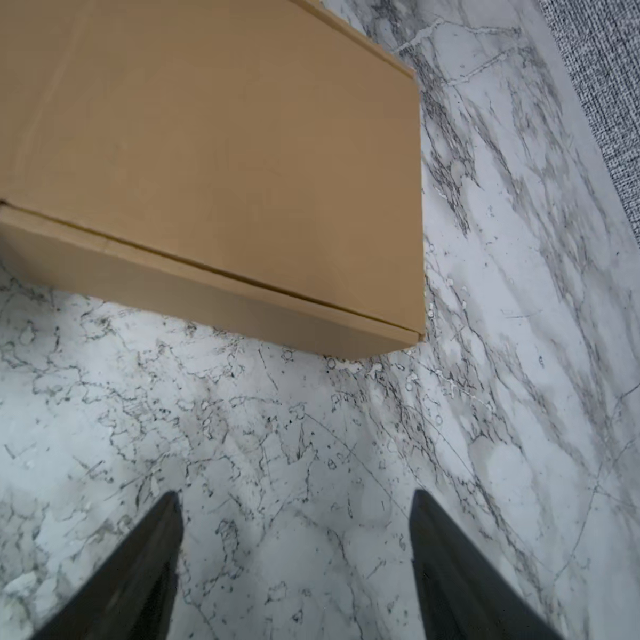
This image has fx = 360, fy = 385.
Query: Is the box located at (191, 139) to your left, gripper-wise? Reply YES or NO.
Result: YES.
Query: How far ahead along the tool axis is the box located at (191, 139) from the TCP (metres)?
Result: 0.077 m.
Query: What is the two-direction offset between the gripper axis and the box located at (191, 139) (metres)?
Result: 0.036 m to the left, 0.079 m up.
